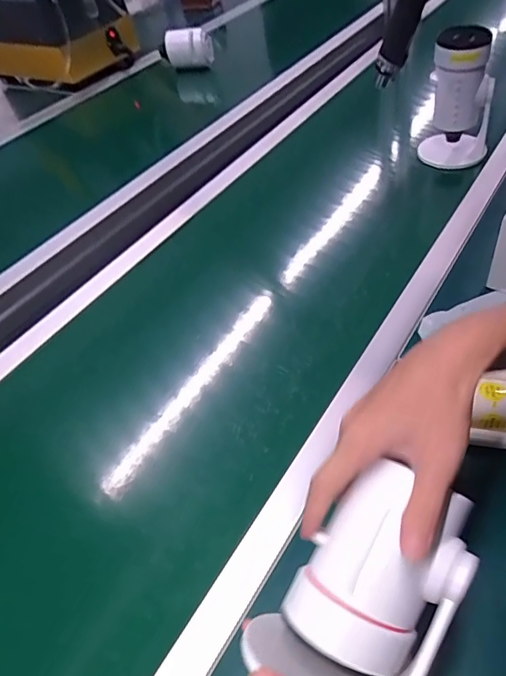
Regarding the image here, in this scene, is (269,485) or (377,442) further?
(269,485)

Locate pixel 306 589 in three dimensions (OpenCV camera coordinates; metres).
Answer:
(0.034, 0.160, 0.277)

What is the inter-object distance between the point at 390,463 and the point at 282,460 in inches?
9.36

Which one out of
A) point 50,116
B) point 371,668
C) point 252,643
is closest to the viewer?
point 371,668

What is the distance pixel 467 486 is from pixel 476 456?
3.2 cm

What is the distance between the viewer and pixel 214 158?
45.31 inches

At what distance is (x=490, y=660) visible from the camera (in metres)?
0.369

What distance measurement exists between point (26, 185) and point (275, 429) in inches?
49.67

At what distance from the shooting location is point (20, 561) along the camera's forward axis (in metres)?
0.838

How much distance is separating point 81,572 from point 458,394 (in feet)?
2.798

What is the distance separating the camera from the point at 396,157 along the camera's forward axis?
1.998 metres

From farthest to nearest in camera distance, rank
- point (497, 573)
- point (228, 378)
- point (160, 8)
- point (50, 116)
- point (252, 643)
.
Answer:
point (160, 8), point (50, 116), point (228, 378), point (497, 573), point (252, 643)

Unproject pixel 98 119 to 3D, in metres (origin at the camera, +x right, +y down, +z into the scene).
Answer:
(-0.399, -0.568, 1.523)

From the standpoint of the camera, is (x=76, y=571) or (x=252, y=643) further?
(x=76, y=571)

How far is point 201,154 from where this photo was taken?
1.132 metres

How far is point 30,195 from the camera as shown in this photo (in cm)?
153.1

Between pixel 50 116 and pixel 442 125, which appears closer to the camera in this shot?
pixel 442 125

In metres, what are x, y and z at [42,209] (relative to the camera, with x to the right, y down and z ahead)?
(-0.573, -0.336, 1.556)

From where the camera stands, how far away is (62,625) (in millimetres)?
797

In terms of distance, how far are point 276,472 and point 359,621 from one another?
0.250 metres

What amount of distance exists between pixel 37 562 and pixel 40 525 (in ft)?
0.216

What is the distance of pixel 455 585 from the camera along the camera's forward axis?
258 millimetres

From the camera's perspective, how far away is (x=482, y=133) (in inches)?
35.63
